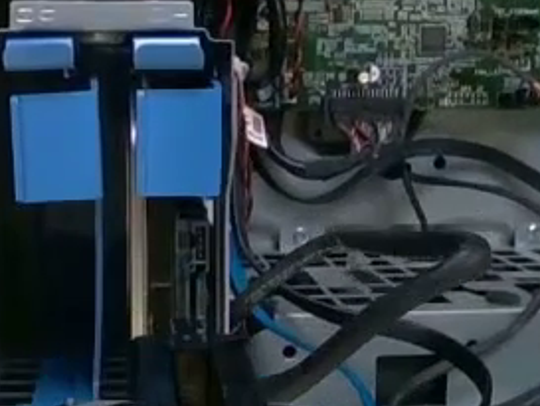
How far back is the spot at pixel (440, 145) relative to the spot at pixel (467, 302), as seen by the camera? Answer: Around 6.7 cm, I think.
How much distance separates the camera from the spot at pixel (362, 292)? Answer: I'd estimate 29.2 cm.
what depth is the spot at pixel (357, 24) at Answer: 33.5 cm, roughly.
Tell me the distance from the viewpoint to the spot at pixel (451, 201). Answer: Its depth is about 37.0 cm.
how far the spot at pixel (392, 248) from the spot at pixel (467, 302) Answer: roughly 4.5 cm
